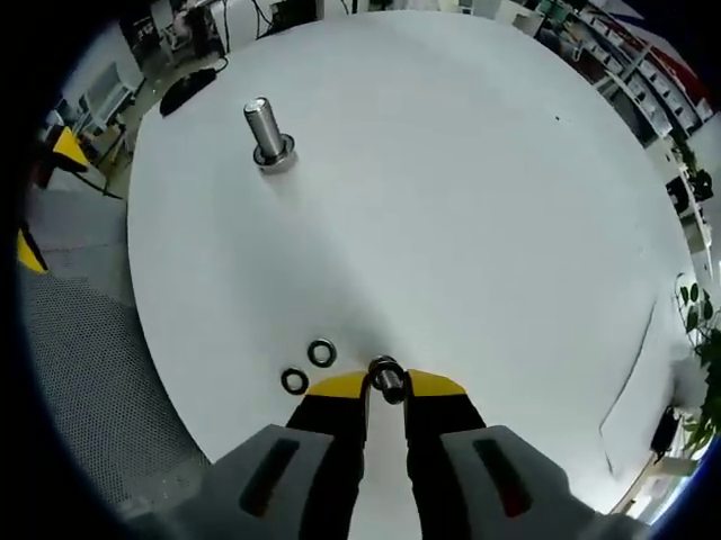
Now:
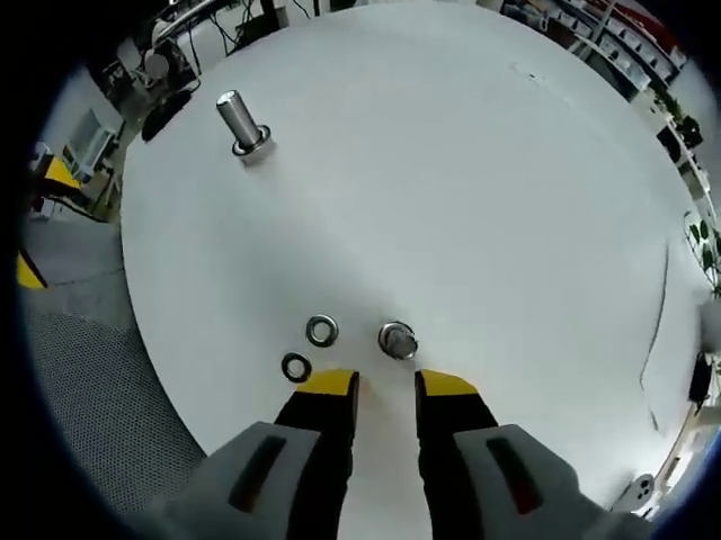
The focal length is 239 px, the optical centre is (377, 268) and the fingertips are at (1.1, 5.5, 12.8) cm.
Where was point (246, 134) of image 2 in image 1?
[270, 144]
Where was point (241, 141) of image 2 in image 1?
[263, 149]
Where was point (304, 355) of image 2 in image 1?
[303, 372]
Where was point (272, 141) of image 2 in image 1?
[294, 153]
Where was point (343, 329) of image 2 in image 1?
[341, 353]
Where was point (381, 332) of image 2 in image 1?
[372, 364]
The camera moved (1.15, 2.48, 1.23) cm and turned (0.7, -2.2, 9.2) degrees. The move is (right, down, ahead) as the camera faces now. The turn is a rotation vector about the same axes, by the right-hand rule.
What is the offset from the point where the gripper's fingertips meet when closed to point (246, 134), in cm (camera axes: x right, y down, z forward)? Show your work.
Match in image 1: (270, 144)
Lens distortion: too large to triangulate
Estimated depth ≈ 14.1 cm
Right of the camera ≈ -10.1 cm
Down from the camera ≈ -10.3 cm
From the fingertips = (right, down, depth) - fingertips = (-10.1, -10.3, 14.1) - (1.1, 5.5, 12.8) = (-11.2, -15.8, 1.3) cm
Between the fingers? no
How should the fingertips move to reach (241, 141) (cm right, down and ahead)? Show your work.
Match in image 1: (263, 149)
Lens distortion: too large to triangulate
Estimated depth ≈ 14.7 cm
Right of the camera ≈ -10.8 cm
Down from the camera ≈ -10.2 cm
From the fingertips = (right, down, depth) - fingertips = (-10.8, -10.2, 14.7) - (1.1, 5.5, 12.8) = (-11.9, -15.7, 1.9) cm
Between the fingers? no
